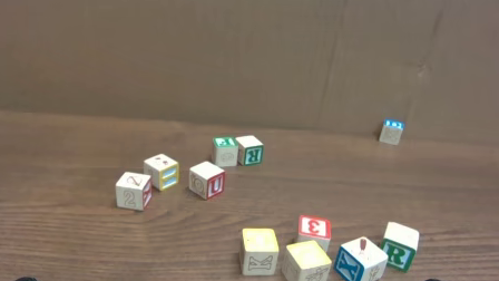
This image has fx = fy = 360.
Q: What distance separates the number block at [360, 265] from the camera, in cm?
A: ~31.1 cm
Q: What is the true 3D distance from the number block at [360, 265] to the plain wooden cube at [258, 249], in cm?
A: ~8.8 cm
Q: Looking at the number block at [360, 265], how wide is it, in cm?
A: ~4.5 cm
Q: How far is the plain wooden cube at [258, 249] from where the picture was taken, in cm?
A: ~31.6 cm
